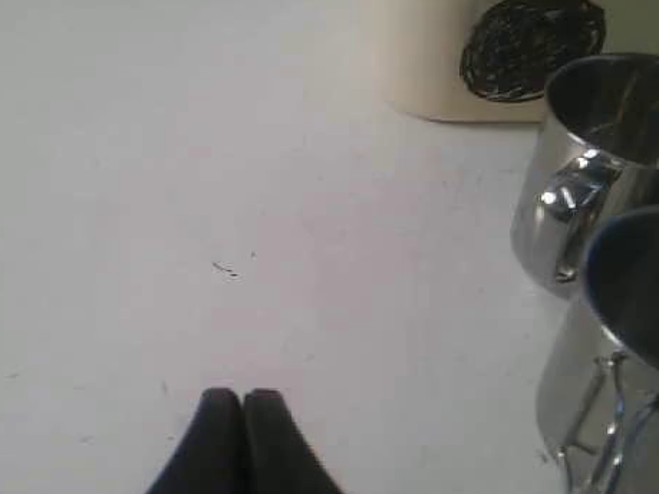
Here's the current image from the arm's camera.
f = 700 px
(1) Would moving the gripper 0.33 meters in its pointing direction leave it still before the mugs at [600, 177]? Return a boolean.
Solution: False
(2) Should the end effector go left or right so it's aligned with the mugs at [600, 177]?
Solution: Right.
